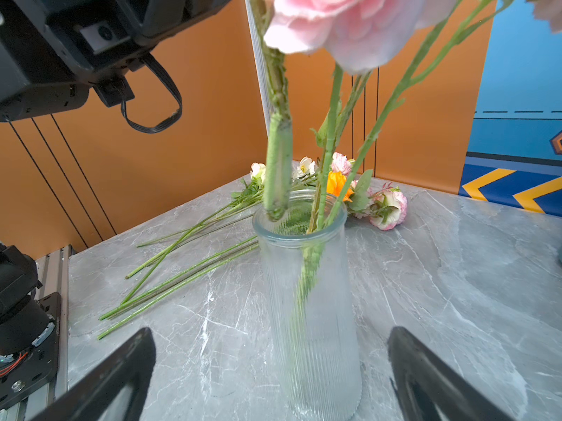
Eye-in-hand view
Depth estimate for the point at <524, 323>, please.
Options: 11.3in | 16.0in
11.3in
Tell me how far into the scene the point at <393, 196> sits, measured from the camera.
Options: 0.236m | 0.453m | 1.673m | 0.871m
0.453m
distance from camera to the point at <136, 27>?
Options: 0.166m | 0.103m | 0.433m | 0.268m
0.103m
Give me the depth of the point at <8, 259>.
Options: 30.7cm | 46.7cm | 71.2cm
30.7cm
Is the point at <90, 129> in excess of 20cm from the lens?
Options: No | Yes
Yes
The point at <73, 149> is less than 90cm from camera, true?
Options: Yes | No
Yes
